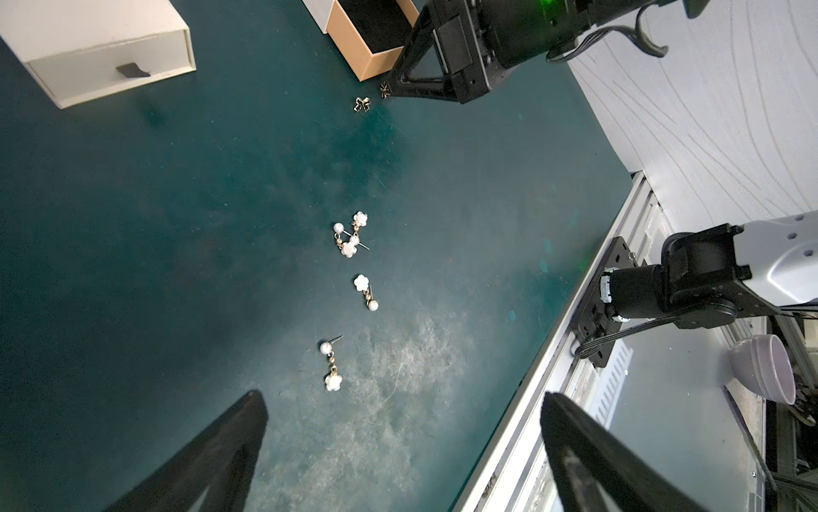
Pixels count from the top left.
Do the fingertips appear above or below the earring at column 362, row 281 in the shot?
below
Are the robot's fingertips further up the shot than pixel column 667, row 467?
yes
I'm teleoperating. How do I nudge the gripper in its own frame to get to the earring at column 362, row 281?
left: 3.6 centimetres, down: 3.7 centimetres, forward: 13.2 centimetres
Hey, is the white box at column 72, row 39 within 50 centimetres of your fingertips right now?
yes
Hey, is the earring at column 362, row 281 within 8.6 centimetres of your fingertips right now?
no
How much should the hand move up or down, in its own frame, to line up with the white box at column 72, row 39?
up: 11.1 centimetres
